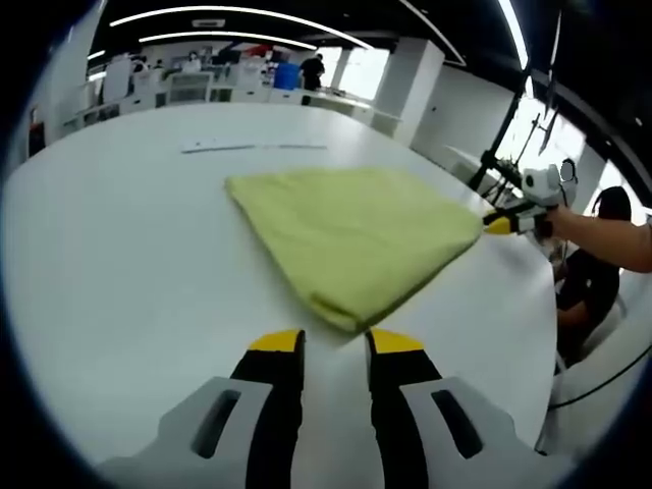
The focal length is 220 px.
- the surface at 356,418 camera distance: 10 centimeters
- depth diff the surface at 394,95 - the surface at 504,340: 299 centimeters
- 3D dist the surface at 394,95 to the surface at 474,149: 186 centimeters
- line length the surface at 377,63 to the surface at 423,78: 104 centimeters
- the surface at 423,78 camera distance: 289 centimeters
